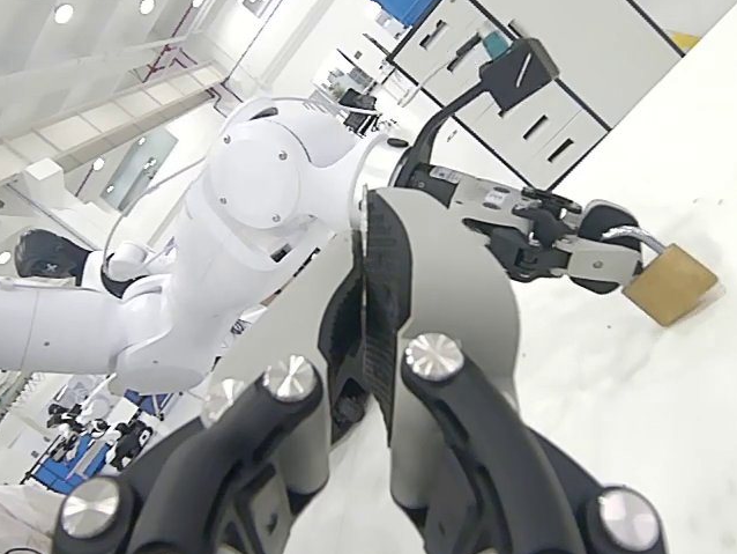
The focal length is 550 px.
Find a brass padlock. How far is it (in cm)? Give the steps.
Position in the image: (674, 281)
Opposite edges: (628, 297), (672, 245)
Span in pixels = sqrt((672 - 628)^2 + (297 - 245)^2) = 68 px
Physical span: about 4.0 cm
Depth = focal length * physical span / span in pixels = 550 * 4.0 / 68 = 32.4 cm
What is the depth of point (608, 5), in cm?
195.1
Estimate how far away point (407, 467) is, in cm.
9.1
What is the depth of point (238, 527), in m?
0.075
